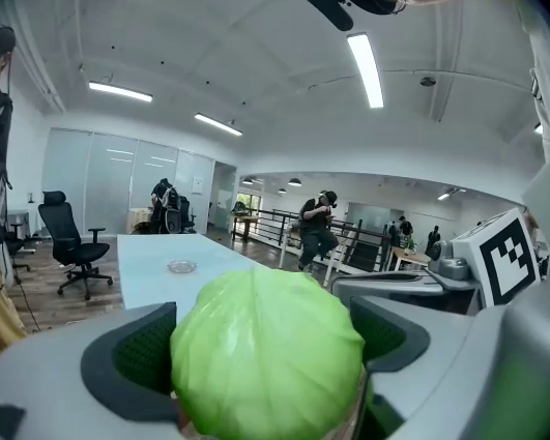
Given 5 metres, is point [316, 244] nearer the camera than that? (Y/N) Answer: Y
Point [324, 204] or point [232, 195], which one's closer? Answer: point [324, 204]
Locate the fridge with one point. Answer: not in view
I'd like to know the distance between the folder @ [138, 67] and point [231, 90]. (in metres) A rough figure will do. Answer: not in the image
